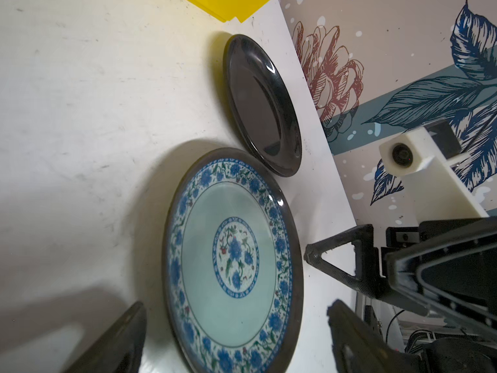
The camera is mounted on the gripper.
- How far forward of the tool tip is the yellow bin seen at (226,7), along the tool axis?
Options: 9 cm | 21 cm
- 21 cm
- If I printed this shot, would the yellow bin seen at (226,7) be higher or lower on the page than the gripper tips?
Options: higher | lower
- higher
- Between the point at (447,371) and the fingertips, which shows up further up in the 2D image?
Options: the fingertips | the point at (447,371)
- the fingertips
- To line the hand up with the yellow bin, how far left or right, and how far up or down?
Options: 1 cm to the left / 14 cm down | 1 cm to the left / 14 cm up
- 1 cm to the left / 14 cm up
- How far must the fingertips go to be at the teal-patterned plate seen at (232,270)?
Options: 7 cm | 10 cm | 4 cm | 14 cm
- 7 cm
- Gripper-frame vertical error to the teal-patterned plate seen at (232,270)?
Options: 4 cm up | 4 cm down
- 4 cm down
